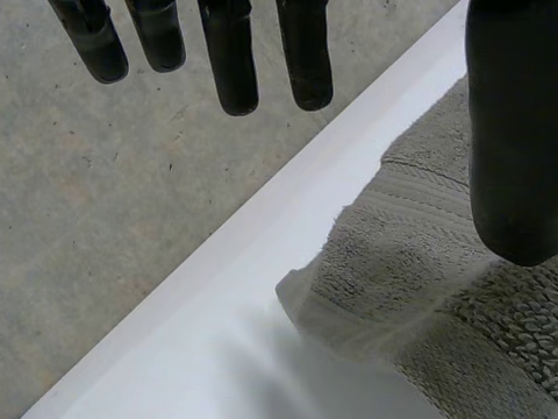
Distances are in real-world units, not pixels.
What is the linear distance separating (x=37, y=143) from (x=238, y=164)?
0.778 feet

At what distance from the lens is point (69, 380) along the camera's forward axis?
1.695 ft

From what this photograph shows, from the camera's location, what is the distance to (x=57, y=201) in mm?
536

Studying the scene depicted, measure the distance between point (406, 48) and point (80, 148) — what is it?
50.0cm

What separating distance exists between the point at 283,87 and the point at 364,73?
0.14m

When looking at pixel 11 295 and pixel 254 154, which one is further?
pixel 254 154

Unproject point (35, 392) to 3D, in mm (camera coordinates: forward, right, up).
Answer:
(534, -277, -208)

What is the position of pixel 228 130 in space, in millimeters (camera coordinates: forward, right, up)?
(608, -66, 104)

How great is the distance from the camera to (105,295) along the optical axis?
0.56 metres

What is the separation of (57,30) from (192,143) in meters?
0.20

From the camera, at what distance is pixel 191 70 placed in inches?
23.11

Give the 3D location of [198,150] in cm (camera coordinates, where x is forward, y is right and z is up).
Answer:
(59.4, -10.4, 7.6)

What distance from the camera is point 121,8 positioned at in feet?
1.81

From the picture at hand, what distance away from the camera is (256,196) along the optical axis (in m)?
0.61

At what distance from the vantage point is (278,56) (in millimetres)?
631

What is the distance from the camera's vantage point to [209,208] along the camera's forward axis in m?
0.60

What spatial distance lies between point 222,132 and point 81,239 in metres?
0.22

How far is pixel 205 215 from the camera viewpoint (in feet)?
1.97

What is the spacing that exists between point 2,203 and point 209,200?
232mm
